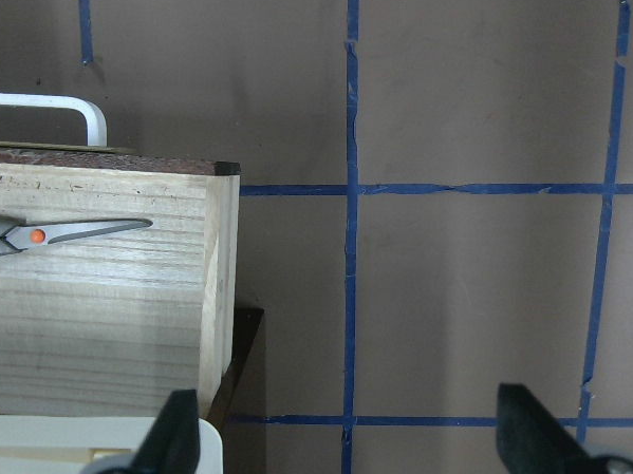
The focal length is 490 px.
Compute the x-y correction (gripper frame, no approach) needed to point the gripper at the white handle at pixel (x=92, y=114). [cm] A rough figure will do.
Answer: left: 15 / up: 11
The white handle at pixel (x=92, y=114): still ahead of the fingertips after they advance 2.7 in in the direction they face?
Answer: yes
